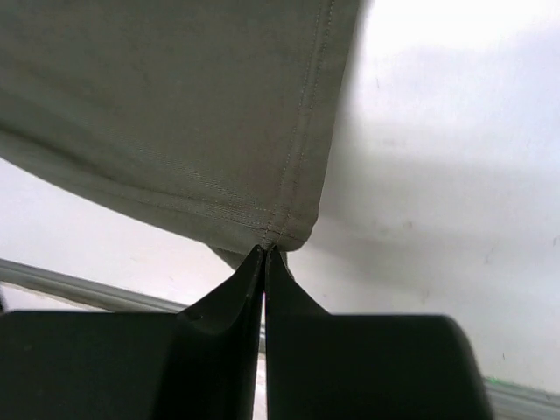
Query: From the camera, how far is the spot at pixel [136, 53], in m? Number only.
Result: 0.206
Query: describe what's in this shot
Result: A black two-fingered gripper is at the corner of a dark grey-green stitched cloth item, over a pale white surface.
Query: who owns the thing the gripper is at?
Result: Can't tell who owns it from the photo.
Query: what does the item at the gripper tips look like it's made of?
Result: Woven fabric with stitched seams
